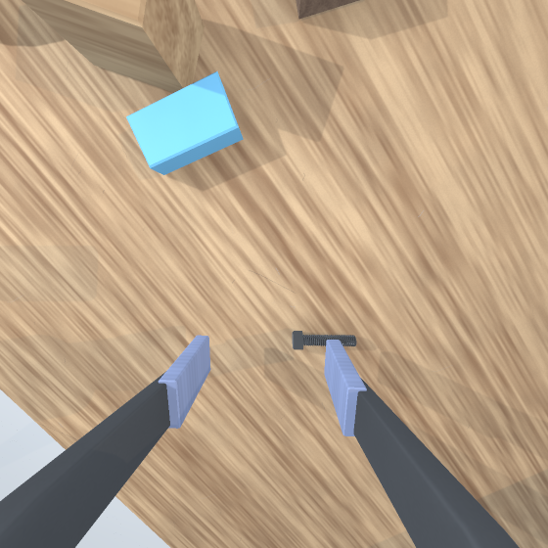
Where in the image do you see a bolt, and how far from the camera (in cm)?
(320,340), 14.1 cm

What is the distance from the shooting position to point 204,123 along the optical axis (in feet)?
0.36

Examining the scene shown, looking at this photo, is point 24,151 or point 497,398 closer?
point 24,151

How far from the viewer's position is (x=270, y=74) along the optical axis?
0.12 m

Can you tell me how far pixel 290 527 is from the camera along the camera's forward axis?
0.618 ft

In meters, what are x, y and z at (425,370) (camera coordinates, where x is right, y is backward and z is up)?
(0.113, -0.153, -0.072)

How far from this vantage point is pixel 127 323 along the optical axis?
0.15m

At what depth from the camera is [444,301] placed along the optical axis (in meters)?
0.14

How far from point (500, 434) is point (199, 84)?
31.9cm

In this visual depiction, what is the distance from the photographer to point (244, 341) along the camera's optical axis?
0.15 meters

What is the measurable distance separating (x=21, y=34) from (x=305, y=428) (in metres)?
0.32

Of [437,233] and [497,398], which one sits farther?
[497,398]

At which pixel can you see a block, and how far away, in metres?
[186,125], 0.111 metres

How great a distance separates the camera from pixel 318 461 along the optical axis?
0.566 feet

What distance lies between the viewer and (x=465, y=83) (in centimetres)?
11.7

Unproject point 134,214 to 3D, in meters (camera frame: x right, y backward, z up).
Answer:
(-0.094, -0.138, 0.040)

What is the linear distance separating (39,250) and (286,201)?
0.580 feet

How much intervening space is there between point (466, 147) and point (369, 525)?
31.0 centimetres

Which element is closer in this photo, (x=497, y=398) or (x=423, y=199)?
(x=423, y=199)
